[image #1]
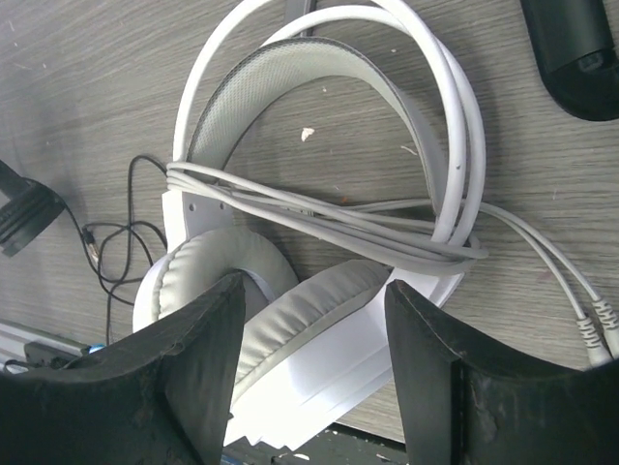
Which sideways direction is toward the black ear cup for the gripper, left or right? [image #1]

left

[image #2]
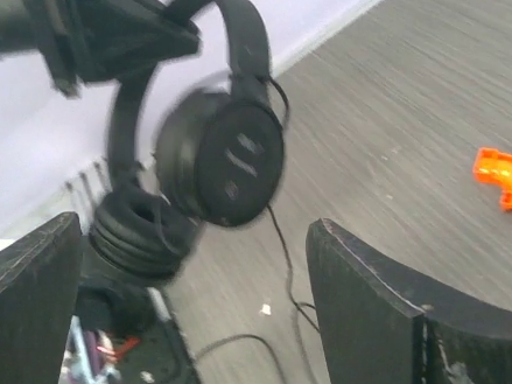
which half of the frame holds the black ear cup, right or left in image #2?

left

